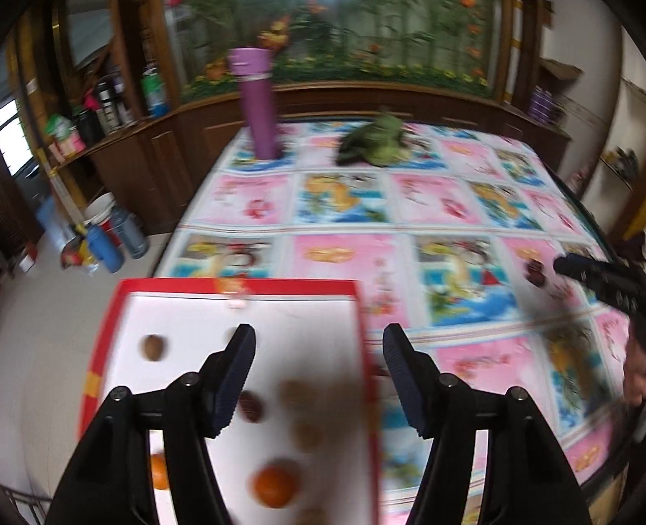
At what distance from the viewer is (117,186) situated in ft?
3.59

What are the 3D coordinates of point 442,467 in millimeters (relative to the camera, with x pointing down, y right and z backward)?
(49, 29, -42)

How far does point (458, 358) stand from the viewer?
200 millimetres

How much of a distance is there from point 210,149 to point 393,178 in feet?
3.80

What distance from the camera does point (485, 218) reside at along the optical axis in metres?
0.32

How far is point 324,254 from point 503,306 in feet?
0.70

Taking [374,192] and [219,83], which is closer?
[374,192]

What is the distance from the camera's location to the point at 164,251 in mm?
284

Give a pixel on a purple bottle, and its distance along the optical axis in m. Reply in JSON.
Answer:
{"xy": [258, 110], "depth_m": 0.370}

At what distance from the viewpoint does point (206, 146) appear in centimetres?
115.6

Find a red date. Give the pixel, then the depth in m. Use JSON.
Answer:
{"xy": [250, 406], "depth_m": 0.166}

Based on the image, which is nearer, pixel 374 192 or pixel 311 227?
pixel 311 227

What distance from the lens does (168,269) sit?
0.26 metres

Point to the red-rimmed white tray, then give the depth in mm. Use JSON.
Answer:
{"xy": [236, 283], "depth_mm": 220}

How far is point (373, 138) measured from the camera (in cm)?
35.1

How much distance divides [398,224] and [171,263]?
0.28 metres

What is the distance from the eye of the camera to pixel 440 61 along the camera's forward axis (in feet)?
3.00

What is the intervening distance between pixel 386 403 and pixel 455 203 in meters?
0.30

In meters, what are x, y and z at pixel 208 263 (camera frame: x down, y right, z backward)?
(0.001, -0.132, -0.276)

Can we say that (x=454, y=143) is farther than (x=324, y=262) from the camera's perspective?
Yes
